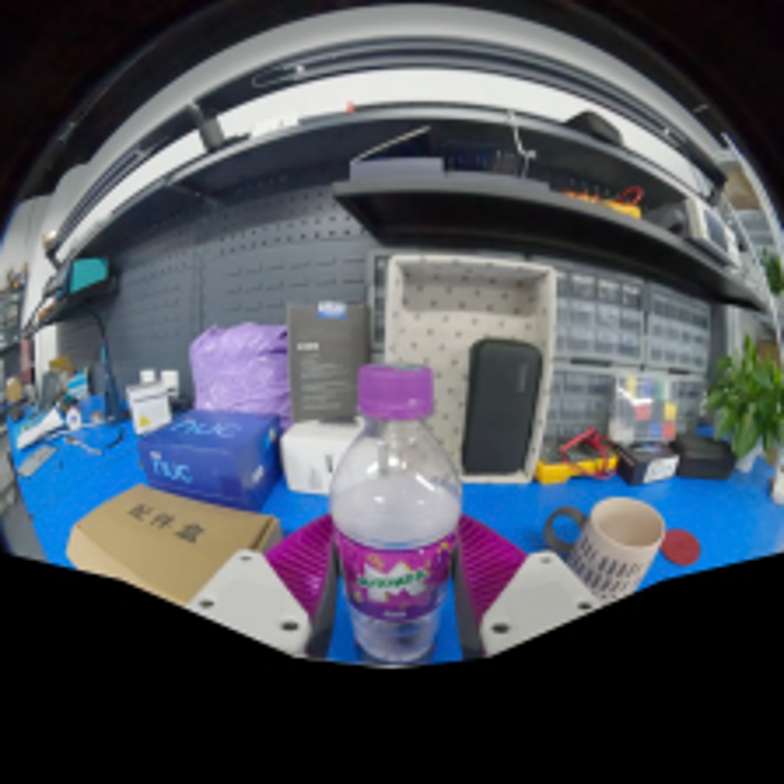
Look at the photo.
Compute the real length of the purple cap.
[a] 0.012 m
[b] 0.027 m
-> b
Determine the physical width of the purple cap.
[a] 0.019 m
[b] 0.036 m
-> a
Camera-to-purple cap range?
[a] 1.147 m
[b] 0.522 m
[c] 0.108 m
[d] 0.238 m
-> c
